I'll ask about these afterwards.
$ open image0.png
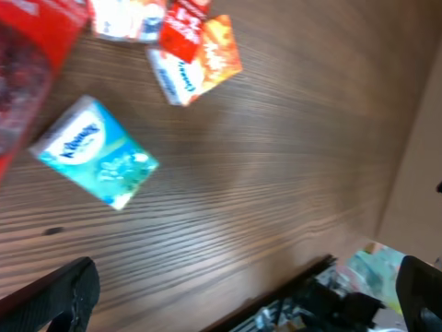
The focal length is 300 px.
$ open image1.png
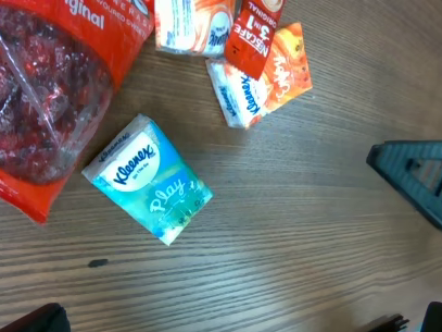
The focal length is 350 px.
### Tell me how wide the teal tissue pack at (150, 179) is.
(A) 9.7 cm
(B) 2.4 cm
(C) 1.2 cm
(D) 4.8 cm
D

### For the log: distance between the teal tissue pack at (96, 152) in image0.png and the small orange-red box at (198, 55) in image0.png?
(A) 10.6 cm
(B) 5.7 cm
A

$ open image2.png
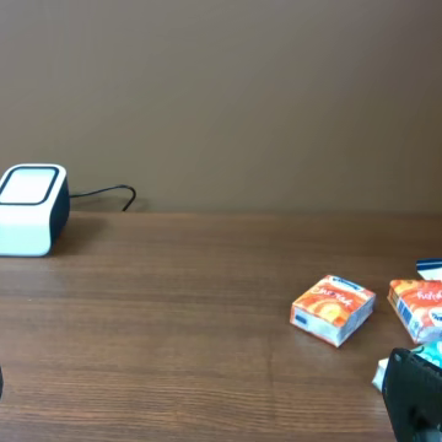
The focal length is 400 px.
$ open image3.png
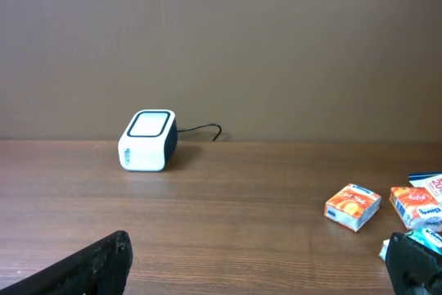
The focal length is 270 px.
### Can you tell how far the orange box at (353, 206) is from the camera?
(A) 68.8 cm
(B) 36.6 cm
B

